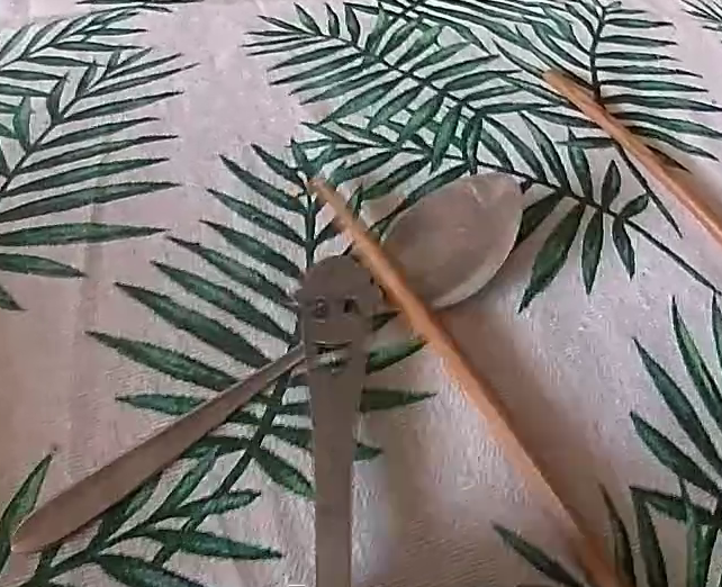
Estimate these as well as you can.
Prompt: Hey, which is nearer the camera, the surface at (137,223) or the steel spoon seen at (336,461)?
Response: The steel spoon seen at (336,461)

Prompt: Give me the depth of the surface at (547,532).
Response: Around 13.5 cm

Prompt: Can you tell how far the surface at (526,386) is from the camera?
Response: Around 15.7 cm

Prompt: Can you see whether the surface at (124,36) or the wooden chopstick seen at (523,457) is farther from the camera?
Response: The surface at (124,36)

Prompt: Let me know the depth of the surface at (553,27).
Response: Around 26.3 cm

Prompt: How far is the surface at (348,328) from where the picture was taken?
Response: Around 16.3 cm

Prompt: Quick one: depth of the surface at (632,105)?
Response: Around 23.4 cm

